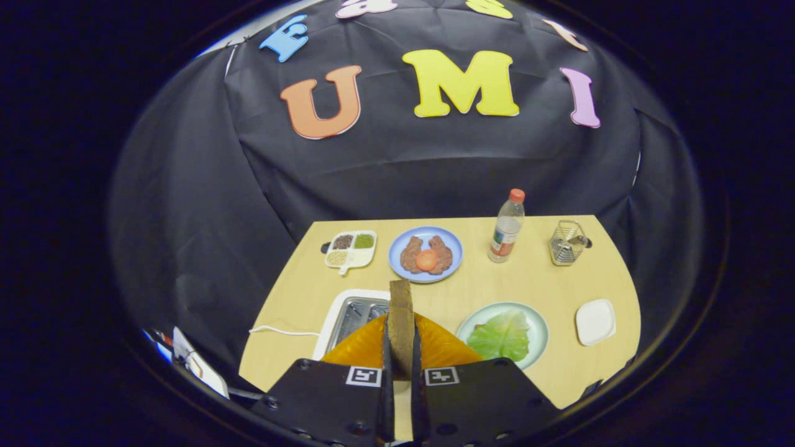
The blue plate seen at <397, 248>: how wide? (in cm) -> About 21.0 cm
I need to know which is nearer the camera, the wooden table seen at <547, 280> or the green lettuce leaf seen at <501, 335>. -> The green lettuce leaf
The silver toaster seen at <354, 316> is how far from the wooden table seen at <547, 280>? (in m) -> About 0.475 m
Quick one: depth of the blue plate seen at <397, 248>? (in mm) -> About 580 mm
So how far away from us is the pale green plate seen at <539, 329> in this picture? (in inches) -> About 11.7 in
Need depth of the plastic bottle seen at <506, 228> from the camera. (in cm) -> About 41.6 cm
